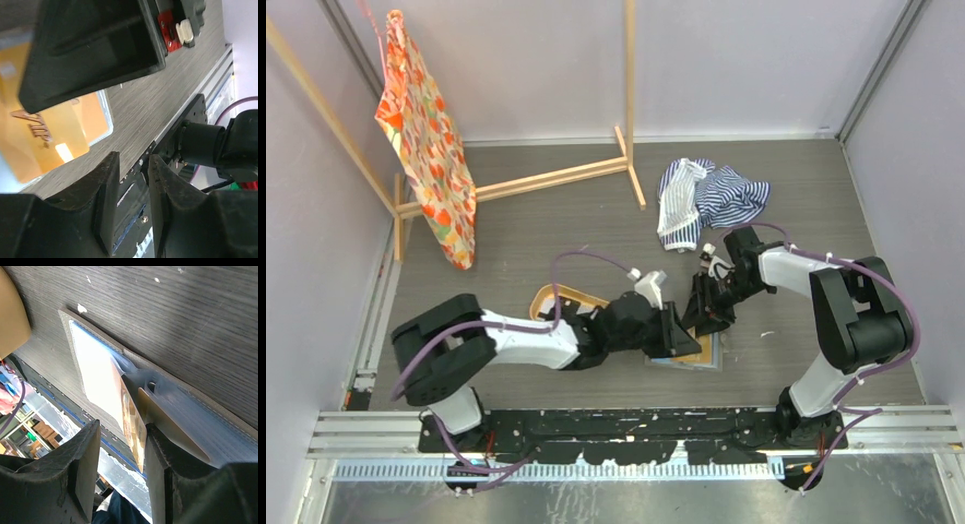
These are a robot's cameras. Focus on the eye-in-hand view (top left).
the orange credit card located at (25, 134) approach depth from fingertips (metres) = 0.014
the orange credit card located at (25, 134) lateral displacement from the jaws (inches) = left 2.8
